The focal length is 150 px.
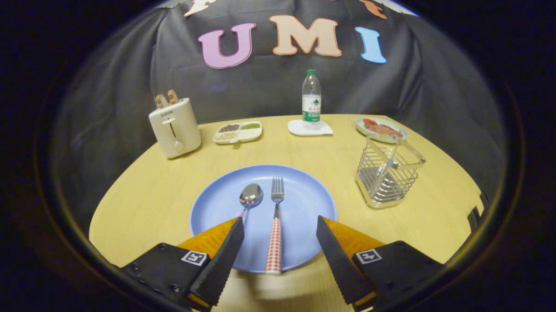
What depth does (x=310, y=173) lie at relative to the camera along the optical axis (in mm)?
302

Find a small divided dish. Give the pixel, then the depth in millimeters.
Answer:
[238, 131], 485 millimeters

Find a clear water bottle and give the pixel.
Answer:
(311, 100)

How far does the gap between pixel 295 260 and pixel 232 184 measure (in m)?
0.182

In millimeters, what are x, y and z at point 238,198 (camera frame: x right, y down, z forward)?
(-66, 80, 241)

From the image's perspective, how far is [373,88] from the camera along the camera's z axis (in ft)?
2.098

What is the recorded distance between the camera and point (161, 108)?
34.2 cm

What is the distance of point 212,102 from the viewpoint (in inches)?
27.98

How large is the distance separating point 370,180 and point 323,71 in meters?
0.664

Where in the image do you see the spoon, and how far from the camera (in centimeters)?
(250,195), 23.8 centimeters

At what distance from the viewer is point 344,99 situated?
69.7 cm

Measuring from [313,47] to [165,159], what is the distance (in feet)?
2.666

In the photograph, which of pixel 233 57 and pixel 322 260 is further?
pixel 233 57

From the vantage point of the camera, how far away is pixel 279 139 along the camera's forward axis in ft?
1.504

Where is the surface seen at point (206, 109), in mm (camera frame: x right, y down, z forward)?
(-389, -287, 732)

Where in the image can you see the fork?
(275, 223)

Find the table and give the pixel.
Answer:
(144, 200)

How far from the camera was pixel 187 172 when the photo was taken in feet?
1.078

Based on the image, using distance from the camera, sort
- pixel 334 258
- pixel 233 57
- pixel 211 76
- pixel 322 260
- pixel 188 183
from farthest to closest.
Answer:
pixel 211 76
pixel 233 57
pixel 188 183
pixel 322 260
pixel 334 258

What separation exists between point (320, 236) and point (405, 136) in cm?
51.3

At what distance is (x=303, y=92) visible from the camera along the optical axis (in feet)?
1.461

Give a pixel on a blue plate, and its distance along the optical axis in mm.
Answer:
[303, 205], 219 mm

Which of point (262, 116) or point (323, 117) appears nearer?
point (323, 117)
